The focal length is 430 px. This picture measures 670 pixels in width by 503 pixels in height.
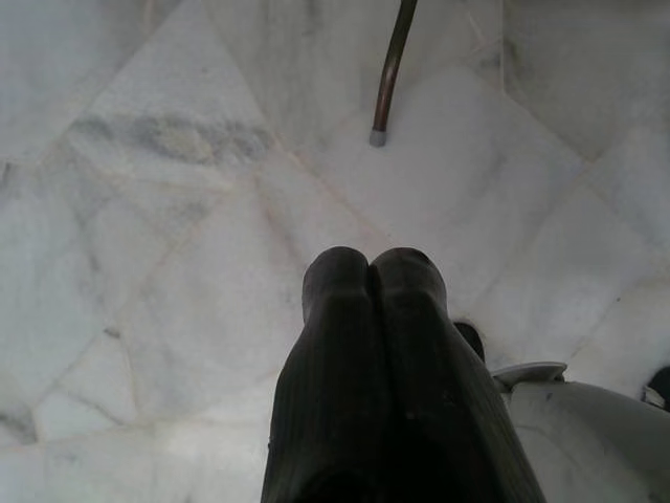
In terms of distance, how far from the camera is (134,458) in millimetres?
680

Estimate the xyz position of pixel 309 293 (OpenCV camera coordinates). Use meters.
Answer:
(-0.006, 0.009, 0.091)

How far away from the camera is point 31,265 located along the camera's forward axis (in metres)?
0.740

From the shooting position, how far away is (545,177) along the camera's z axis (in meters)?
0.617

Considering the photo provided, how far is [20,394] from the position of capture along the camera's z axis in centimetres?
72.1

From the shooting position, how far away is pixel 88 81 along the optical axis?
0.759 m

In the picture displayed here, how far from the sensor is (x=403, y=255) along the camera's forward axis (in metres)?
0.096

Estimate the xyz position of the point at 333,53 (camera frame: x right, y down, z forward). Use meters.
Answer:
(-0.006, -0.308, 0.677)

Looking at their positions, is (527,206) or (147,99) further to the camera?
(147,99)

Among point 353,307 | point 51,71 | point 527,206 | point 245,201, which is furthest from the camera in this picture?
point 51,71

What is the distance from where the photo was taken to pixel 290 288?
2.163 ft

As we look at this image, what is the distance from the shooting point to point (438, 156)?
0.639m

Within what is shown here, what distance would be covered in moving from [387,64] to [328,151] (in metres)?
0.156

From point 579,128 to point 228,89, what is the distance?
539mm

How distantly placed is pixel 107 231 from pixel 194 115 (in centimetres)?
24.1

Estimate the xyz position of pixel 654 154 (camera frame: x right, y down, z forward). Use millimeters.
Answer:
(445, -134, 602)

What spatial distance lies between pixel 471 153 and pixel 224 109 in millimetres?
395

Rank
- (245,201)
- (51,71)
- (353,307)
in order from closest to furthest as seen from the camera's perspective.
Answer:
(353,307), (245,201), (51,71)

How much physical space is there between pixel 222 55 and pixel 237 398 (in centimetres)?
55.3

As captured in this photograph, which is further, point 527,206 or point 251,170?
point 251,170

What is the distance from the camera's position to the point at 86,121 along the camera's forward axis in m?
0.749

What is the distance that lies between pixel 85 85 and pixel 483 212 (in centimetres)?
70.9
